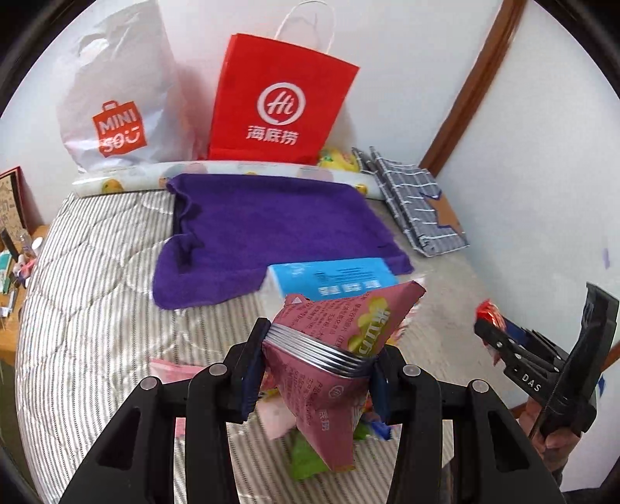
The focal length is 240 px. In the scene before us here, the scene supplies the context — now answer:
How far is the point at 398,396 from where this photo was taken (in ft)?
0.220

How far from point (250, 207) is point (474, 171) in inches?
26.87

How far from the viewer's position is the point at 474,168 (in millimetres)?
589

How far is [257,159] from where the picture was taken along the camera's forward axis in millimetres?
426

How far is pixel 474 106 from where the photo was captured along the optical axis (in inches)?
20.21

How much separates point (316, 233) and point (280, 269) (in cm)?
16.1

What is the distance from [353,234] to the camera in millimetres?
413

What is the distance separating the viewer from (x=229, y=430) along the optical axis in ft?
0.544

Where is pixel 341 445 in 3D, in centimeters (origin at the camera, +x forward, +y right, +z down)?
(7.9, 1.1, 7.6)

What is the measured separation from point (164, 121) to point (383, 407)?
423mm

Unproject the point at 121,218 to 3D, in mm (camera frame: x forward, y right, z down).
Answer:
(265, -291, -69)

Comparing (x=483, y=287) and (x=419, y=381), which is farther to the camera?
(x=483, y=287)

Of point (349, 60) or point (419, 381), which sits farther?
point (349, 60)

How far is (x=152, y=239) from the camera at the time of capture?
0.268 metres

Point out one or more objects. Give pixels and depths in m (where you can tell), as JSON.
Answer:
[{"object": "pink snack packet", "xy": [333, 360], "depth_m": 0.082}, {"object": "red paper bag", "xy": [278, 105], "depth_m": 0.354}, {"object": "striped bed", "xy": [97, 294]}, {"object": "purple towel", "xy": [271, 228], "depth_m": 0.357}, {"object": "blue tissue pack", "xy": [333, 275], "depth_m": 0.253}, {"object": "white Miniso bag", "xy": [116, 96]}]

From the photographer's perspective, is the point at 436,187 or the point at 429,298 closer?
the point at 429,298

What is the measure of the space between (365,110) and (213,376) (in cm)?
66.1

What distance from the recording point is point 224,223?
32.7cm
